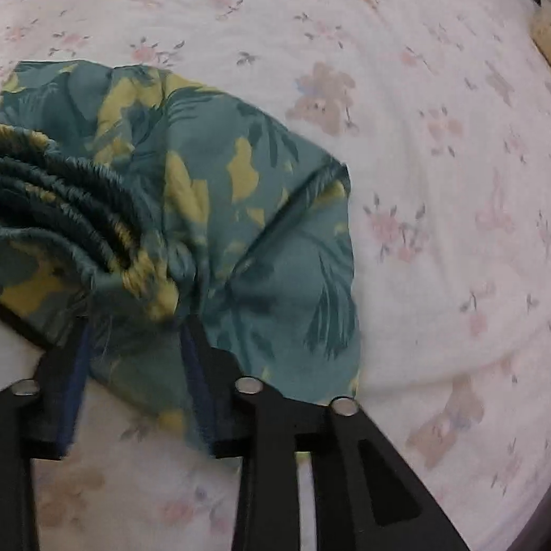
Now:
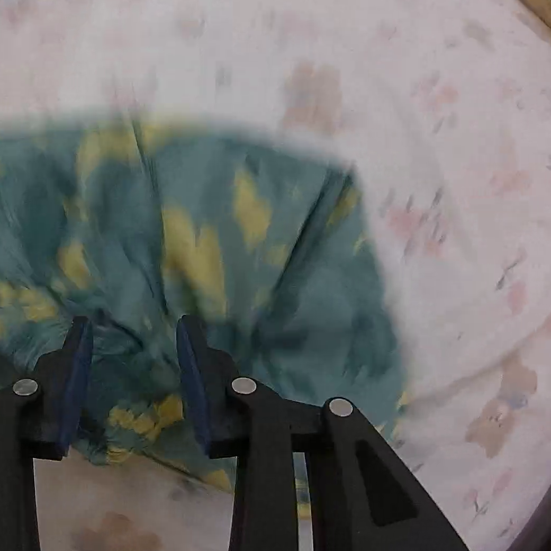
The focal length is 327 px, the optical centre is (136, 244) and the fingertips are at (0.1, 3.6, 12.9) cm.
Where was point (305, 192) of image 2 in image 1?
[297, 169]
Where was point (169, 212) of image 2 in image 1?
[172, 154]
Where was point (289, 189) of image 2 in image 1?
[283, 162]
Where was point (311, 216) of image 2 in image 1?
[299, 192]
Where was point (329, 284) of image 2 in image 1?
[304, 260]
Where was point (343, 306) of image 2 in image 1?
[313, 283]
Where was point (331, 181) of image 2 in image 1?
[324, 168]
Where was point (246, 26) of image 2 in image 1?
[279, 17]
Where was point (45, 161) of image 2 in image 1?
[65, 90]
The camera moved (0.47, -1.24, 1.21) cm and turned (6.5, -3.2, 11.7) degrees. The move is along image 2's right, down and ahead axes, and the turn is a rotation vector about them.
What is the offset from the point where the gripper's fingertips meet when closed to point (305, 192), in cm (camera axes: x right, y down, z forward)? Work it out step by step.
Same point in image 1: (297, 169)
Lens distortion: too large to triangulate
Depth by eye: about 13.6 cm
Right of the camera: about 7.8 cm
Down from the camera: about -2.4 cm
From the fingertips = (right, down, depth) - fingertips = (7.8, -2.4, 13.6) - (0.1, 3.6, 12.9) = (7.7, -6.0, 0.7) cm
Between the fingers? no
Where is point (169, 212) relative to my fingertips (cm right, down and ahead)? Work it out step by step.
Same point in image 1: (172, 154)
Lens distortion: too large to triangulate
Depth by eye: about 15.2 cm
Right of the camera = (x - centre x) * depth / focal length = (169 - 136) * 15.2 / 327 = 1.5 cm
Down from the camera = (y - centre y) * depth / focal length = (212 - 244) * 15.2 / 327 = -1.5 cm
From the fingertips = (right, down, depth) - fingertips = (1.5, -1.5, 15.2) - (0.1, 3.6, 12.9) = (1.4, -5.1, 2.3) cm
Between the fingers? no
